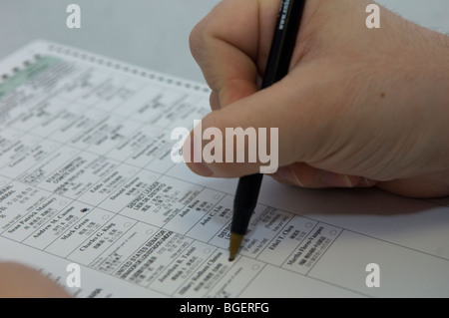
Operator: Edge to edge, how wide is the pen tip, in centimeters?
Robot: 0.5 centimetres
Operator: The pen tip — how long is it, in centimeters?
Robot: 1.2 centimetres
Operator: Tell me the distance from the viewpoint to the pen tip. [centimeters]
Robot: 39.8 centimetres
